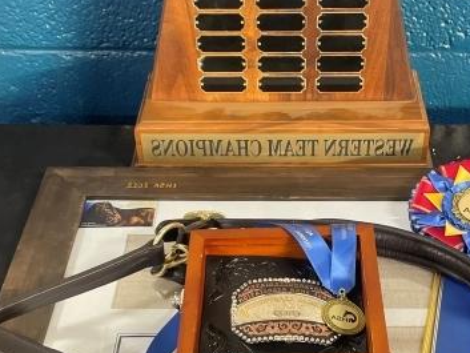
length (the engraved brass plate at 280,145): 0.34 metres
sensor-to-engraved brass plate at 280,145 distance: 1.41 metres
